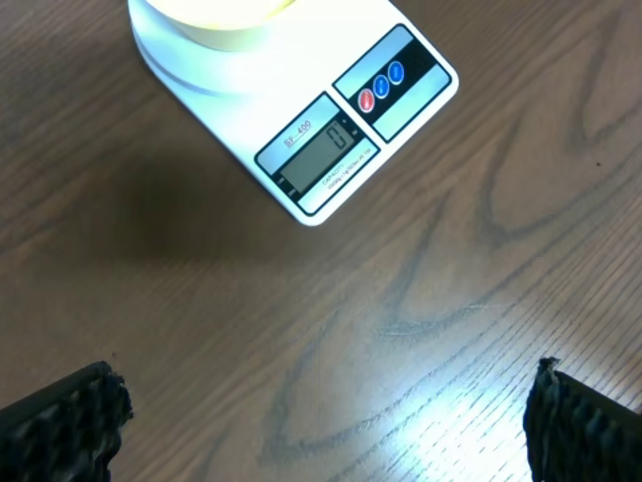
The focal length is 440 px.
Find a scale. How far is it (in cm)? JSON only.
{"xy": [316, 101], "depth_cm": 29.0}
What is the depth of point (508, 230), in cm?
30.4
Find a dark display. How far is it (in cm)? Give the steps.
Location: (333, 141)
Edges: (291, 182), (344, 130)
Size in pixels = √((344 - 291)² + (182 - 130)²) = 74 px
Physical size ≈ 5.0 cm
Distance = focal length · physical size / size in pixels = 440 · 5.0 / 74 = 29.7 cm
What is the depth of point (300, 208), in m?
0.29
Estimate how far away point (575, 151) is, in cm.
31.2
